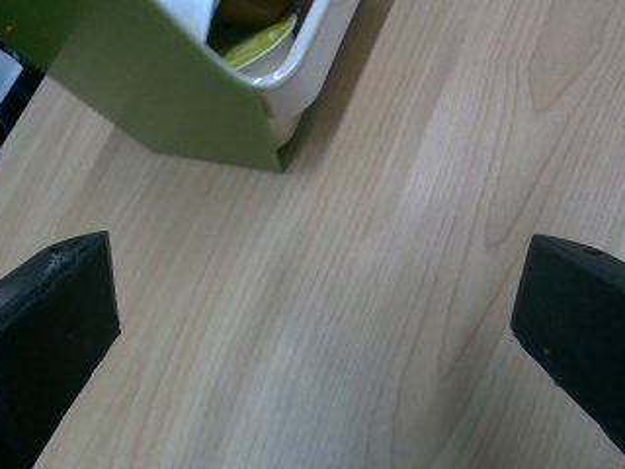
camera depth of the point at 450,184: 179 mm
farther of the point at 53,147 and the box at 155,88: The point at 53,147
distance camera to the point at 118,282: 248 mm
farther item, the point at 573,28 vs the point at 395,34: The point at 395,34
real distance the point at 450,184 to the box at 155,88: 132 mm
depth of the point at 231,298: 205 mm
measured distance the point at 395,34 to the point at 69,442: 277 mm
